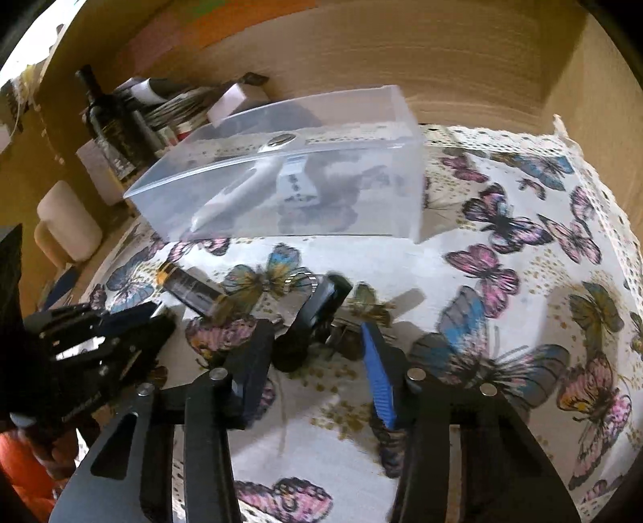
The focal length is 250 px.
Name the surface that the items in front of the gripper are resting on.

A butterfly-print cloth with lace edging

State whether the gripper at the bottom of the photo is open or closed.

Open

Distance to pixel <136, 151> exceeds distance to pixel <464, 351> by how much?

Approx. 165 millimetres.

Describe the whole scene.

A black gripper reaches over a white cloth printed with colourful butterflies and edged with lace. A clear plastic box holding white items sits on the cloth, with a small dark bottle and a black object in front of it. Behind the box, a dark bottle and other items are gathered against a curved wooden panel.

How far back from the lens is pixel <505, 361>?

Approx. 98 millimetres.

